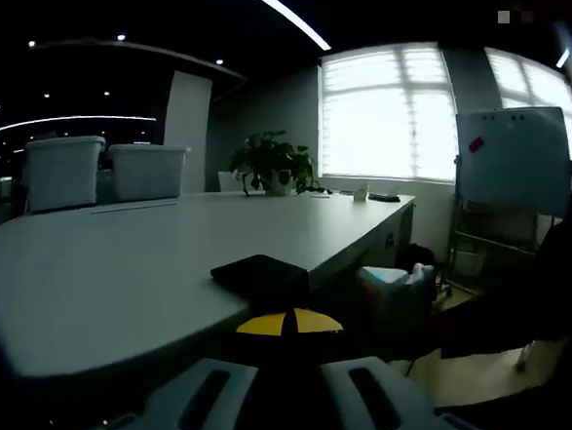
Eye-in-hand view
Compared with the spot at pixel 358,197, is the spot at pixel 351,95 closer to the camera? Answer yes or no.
no
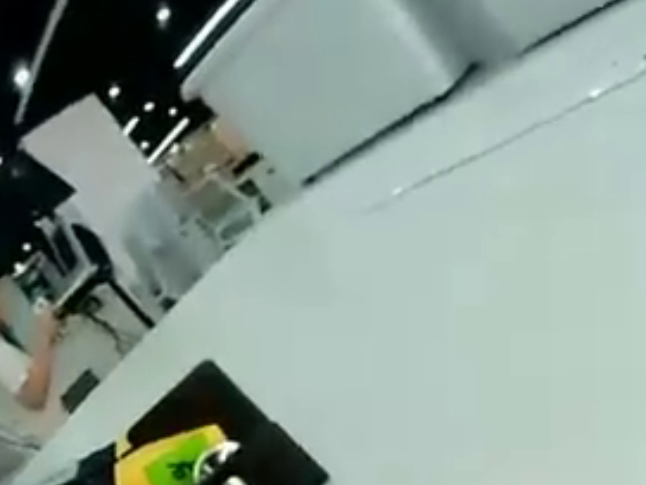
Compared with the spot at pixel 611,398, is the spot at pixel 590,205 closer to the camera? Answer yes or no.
no
